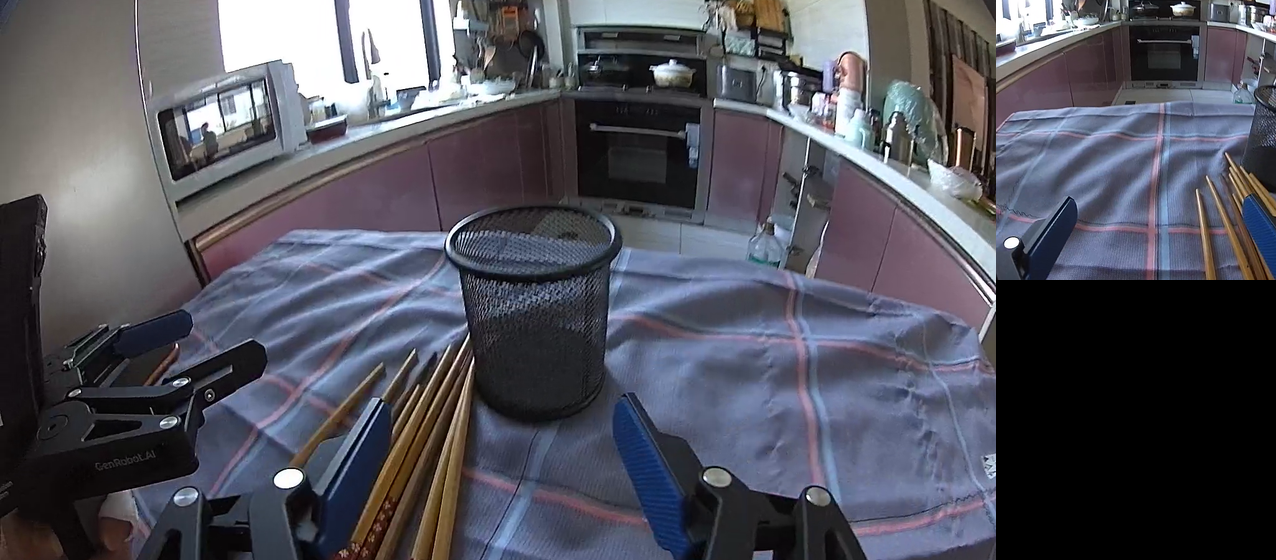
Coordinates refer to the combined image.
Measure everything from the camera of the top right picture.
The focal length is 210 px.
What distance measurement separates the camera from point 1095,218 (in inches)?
7.65

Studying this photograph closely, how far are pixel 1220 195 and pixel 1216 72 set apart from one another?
233.3cm

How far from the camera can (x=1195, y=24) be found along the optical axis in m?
1.957

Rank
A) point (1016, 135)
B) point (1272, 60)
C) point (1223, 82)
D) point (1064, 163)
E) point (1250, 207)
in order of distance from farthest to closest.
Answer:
point (1223, 82) > point (1272, 60) > point (1016, 135) > point (1064, 163) > point (1250, 207)

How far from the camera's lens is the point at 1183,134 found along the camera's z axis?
0.305 metres

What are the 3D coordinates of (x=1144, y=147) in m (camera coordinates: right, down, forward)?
(0.012, 0.011, 0.282)

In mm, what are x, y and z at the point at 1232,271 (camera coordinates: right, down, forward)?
(76, 109, 138)

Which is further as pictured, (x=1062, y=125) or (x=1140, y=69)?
(x=1140, y=69)

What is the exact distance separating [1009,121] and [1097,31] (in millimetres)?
1205

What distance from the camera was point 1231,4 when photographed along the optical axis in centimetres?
213.8

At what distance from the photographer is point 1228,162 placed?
0.247 metres

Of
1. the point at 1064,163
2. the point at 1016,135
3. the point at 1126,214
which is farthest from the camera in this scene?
the point at 1016,135

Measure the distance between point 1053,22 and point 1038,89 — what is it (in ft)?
5.073

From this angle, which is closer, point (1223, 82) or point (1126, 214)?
point (1126, 214)

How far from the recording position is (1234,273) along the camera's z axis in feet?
0.446

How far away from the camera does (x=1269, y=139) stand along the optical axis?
0.614ft

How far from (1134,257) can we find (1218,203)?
9.9 cm

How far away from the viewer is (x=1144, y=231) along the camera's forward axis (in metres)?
0.181

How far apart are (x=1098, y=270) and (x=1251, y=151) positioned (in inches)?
7.91

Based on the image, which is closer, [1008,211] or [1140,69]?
[1008,211]

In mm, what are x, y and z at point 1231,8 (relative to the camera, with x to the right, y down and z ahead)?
(1161, -1666, 2128)

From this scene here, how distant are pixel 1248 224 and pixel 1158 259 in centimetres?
8.9

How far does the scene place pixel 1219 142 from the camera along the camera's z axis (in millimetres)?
283
